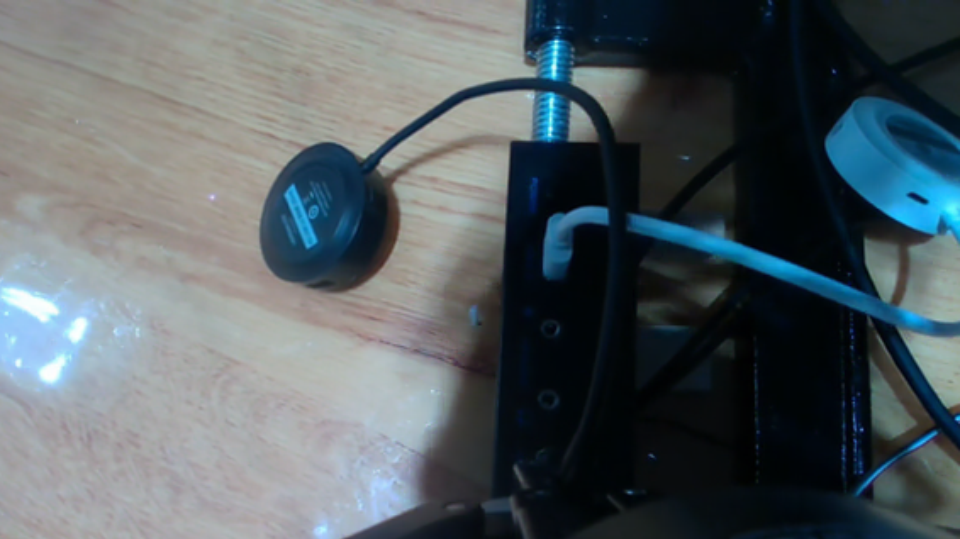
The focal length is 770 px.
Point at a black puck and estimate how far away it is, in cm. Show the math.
Position in the image: (324, 211)
Opposite edges: (309, 285), (343, 148)
Span in pixels = √((343 − 309)² + (285 − 148)²) = 141 px
Real span ≈ 5.7 cm
Depth = focal length × real span / span in pixels = 770 × 5.7 / 141 = 31.1 cm
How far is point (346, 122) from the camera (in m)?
0.353
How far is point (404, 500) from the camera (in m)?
0.314
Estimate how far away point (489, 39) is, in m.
0.353
